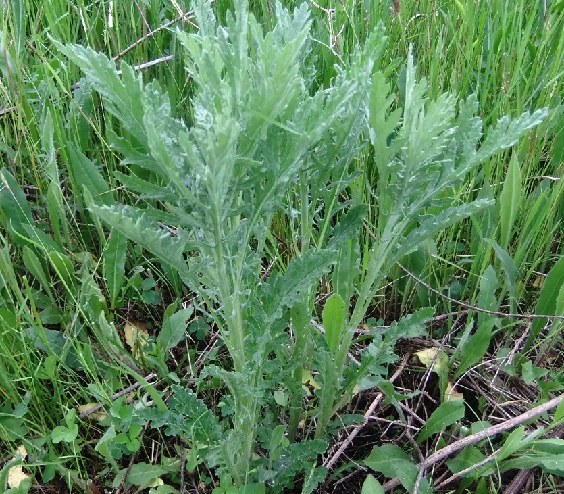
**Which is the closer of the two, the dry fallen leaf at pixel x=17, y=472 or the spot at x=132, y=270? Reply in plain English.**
The nearer one is the dry fallen leaf at pixel x=17, y=472.

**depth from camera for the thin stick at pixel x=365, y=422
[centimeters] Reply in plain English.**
Around 67.5 cm.

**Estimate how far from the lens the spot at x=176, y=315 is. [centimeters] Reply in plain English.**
71.6 cm from the camera.

